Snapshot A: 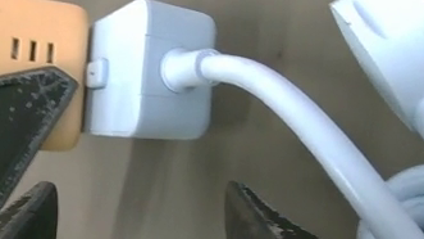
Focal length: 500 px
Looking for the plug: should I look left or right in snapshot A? Left.
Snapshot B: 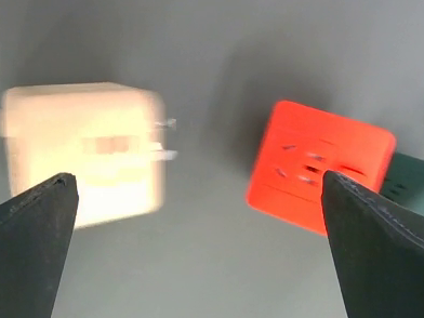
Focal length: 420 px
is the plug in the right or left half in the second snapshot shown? Right.
